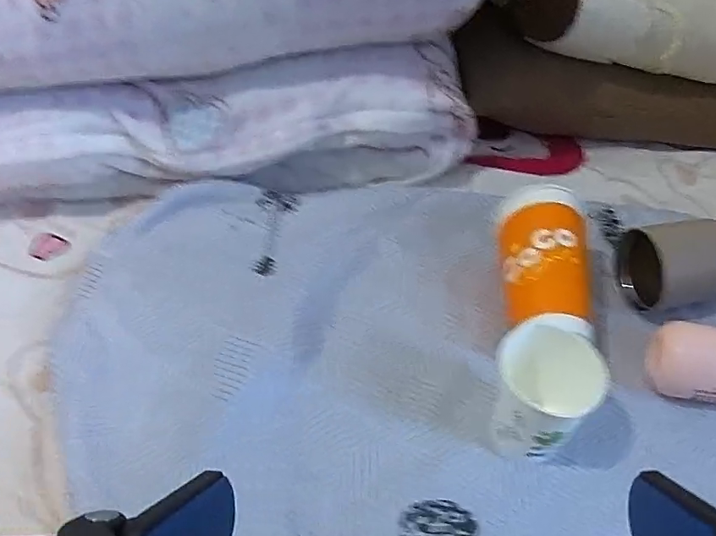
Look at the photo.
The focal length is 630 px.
If the robot picked up the orange cup @ (542, 222), it would carry it to the pink bottle by moving it to the right in the frame.
The vertical direction in the picture that takes the white paper cup @ (551, 371) to the orange cup @ (542, 222) is up.
Vertical direction in the photo, the orange cup @ (542, 222) to the pale blue cloth @ (306, 348): down.
The way the orange cup @ (542, 222) must go, vertically in the frame, to land at the pink bottle is down.
To place the pale blue cloth @ (306, 348) at the white paper cup @ (551, 371), the robot would have to move it horizontally to the right in the image.
